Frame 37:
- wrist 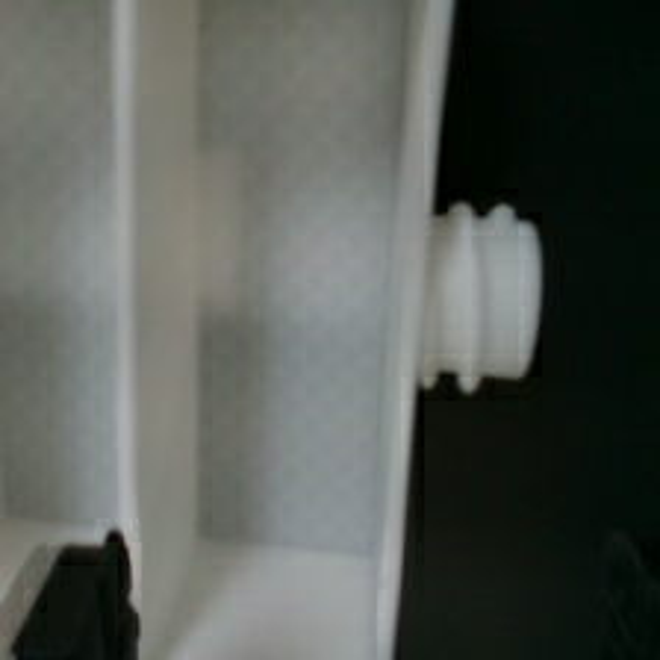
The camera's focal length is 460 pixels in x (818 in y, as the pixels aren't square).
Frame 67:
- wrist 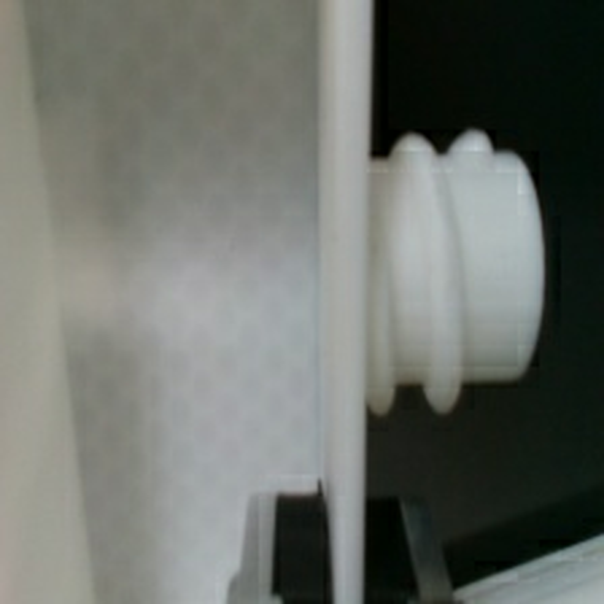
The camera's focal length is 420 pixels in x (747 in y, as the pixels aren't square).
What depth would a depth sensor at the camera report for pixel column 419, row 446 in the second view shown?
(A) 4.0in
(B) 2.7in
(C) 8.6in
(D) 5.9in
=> D
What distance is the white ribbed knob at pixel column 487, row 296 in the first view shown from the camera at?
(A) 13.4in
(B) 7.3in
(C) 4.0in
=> C
